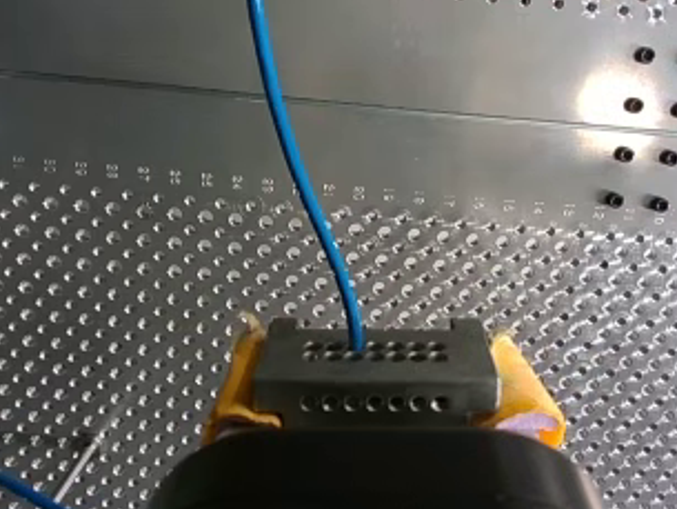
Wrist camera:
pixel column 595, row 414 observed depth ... 48.6 cm.
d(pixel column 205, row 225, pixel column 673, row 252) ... 31.7 cm.
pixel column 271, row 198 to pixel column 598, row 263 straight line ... 22.6 cm.
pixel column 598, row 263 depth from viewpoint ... 45.2 cm.
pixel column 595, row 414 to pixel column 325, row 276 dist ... 22.6 cm.
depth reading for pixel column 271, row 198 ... 44.5 cm.
